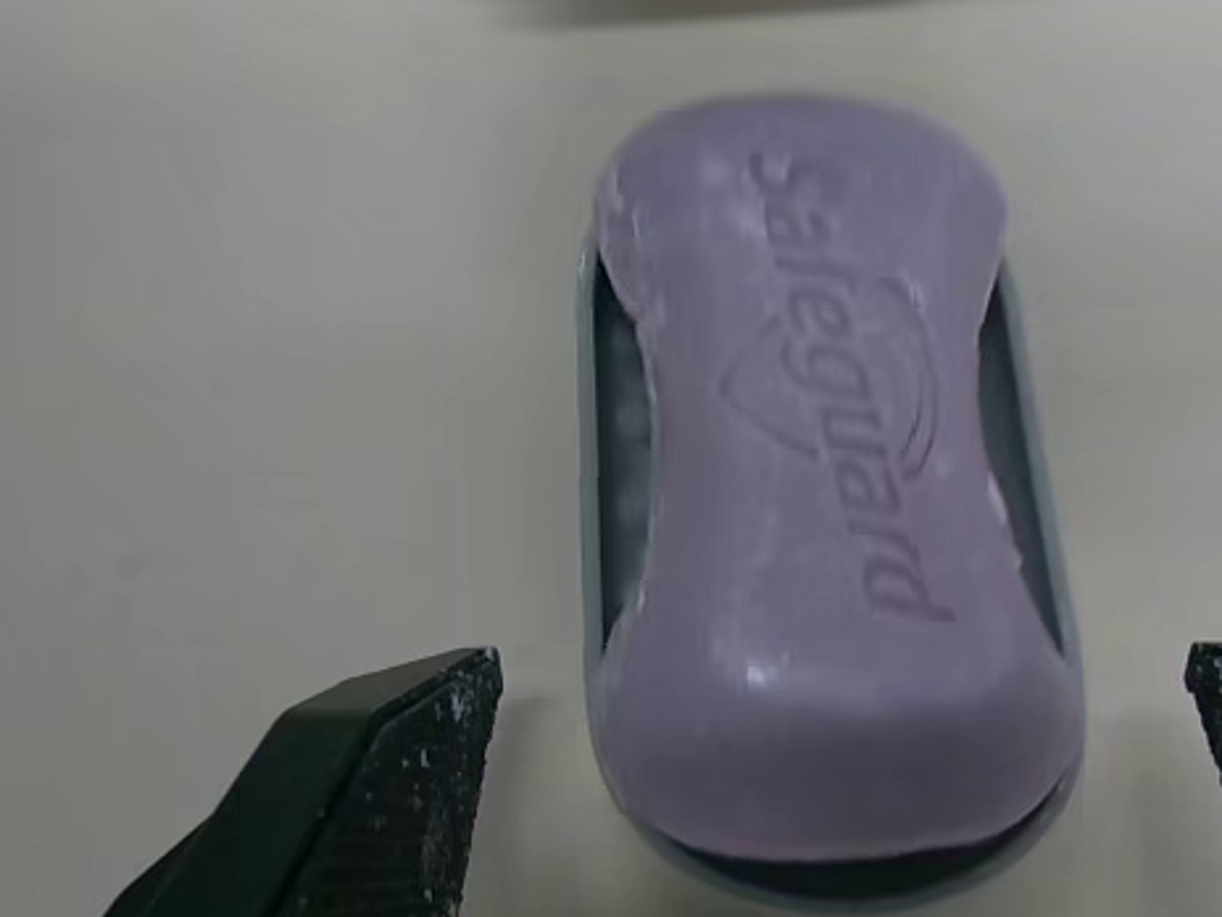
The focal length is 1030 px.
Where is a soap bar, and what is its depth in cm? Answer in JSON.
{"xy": [828, 499], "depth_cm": 9.9}
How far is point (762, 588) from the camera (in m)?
0.09
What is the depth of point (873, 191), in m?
0.12
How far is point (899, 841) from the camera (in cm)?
9.6
